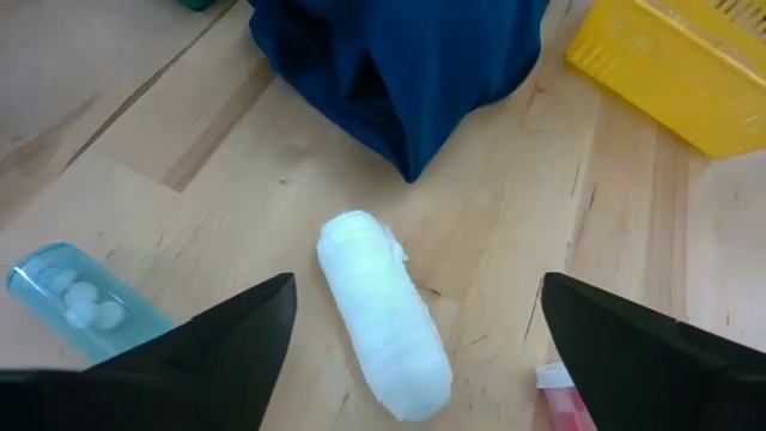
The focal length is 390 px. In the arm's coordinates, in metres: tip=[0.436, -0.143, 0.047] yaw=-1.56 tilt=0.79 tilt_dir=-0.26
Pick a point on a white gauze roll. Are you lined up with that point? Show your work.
White gauze roll: at (383, 314)
Spot straight below the gripper: (389, 309)
Gap right in the picture ≈ -0.001 m
Gap up in the picture ≈ -0.002 m
Picture right, in the arm's axes = (cos(yaw), sin(yaw)) = (cos(-1.56), sin(-1.56)) = (0.011, -1.000)
Picture up, in the arm's axes = (-sin(yaw), cos(yaw)) = (1.000, 0.011)
Move = gap right × picture right + gap up × picture up = -0.001 × (0.011, -1.000) + (-0.002) × (1.000, 0.011) = (-0.002, 0.001) m
Goal = tip + move = (0.436, -0.143) + (-0.002, 0.001) = (0.434, -0.142) m
Distance to move = √((-0.002)² + 0.001²) = 0.002 m
Lined up (within 0.02 m)? 0.002 < 0.02, so yes
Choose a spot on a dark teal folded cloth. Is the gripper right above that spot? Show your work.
Dark teal folded cloth: at (395, 66)
Spot straight below the gripper: (389, 309)
Gap right in the picture ≈ -0.004 m
Gap up in the picture ≈ 0.089 m
Picture right, in the arm's axes = (cos(yaw), sin(yaw)) = (cos(-1.56), sin(-1.56)) = (0.011, -1.000)
Picture up, in the arm's axes = (-sin(yaw), cos(yaw)) = (1.000, 0.011)
Move = gap right × picture right + gap up × picture up = -0.004 × (0.011, -1.000) + 0.089 × (1.000, 0.011) = (0.089, 0.005) m
Goal = tip + move = (0.436, -0.143) + (0.089, 0.005) = (0.525, -0.138) m
Distance to move = √(0.089² + 0.005²) = 0.089 m
Lined up (within 0.02 m)? 0.089 ≥ 0.02, so no
